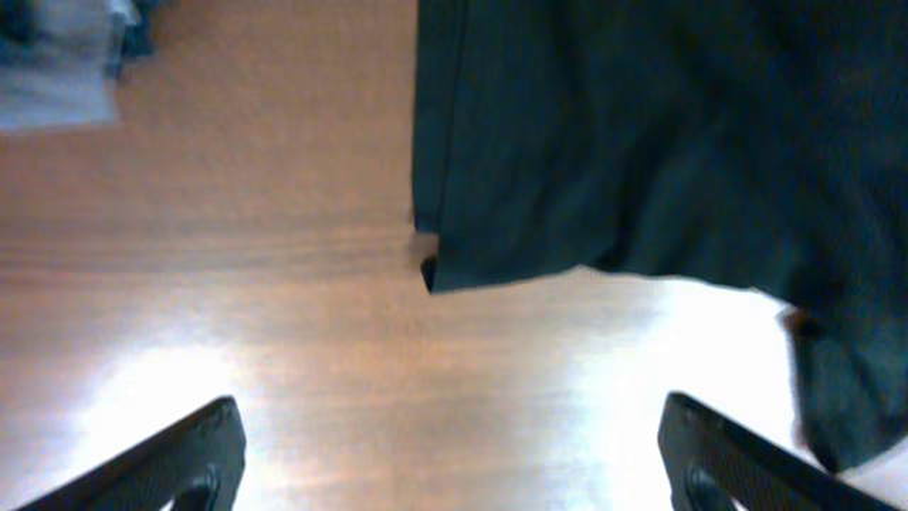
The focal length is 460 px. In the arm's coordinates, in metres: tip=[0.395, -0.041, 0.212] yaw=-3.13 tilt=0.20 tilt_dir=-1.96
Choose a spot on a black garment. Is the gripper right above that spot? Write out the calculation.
Black garment: pixel (663, 136)
Going straight down, the gripper lands at: (427, 218)
Offset right in the picture: about 0.152 m
Offset up in the picture: about 0.053 m
Picture right, in the arm's axes = (cos(yaw), sin(yaw)) = (cos(-3.13), sin(-3.13)) = (-1.000, -0.012)
Picture up, in the arm's axes = (-sin(yaw), cos(yaw)) = (0.012, -1.000)
Move = offset right * picture right + offset up * picture up = 0.152 * (-1.000, -0.012) + 0.053 * (0.012, -1.000) = (-0.151, -0.055) m
Goal = tip + move = (0.395, -0.041) + (-0.151, -0.055) = (0.244, -0.096) m
Length of the move = sqrt((-0.151)^2 + (-0.055)^2) = 0.161 m
Lined up (within 0.02 m)? 0.161 >= 0.02, so no
